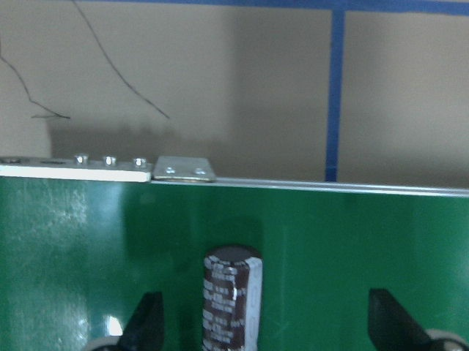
[request] fingertips to the capacitor at (233, 266) under 0.48 in?
(1) No
(2) Yes
[reply] (1) No
